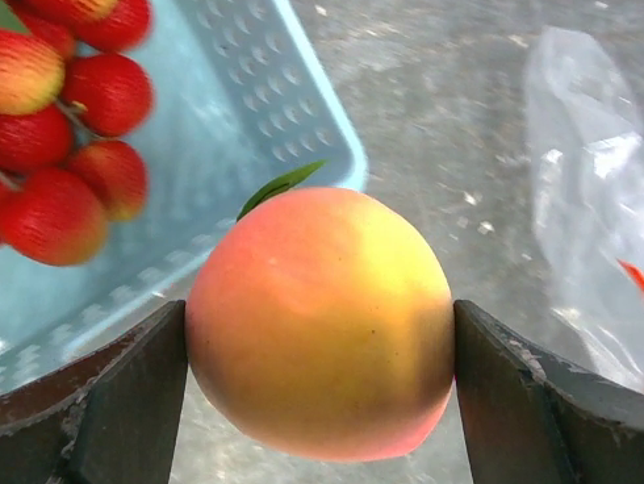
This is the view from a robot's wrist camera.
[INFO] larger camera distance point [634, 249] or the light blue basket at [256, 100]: point [634, 249]
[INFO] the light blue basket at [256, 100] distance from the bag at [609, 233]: 0.331 m
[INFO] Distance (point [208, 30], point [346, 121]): 0.093 m
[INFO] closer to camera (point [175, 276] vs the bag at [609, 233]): point [175, 276]
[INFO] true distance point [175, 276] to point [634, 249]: 0.404 m
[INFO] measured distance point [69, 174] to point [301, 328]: 0.141 m
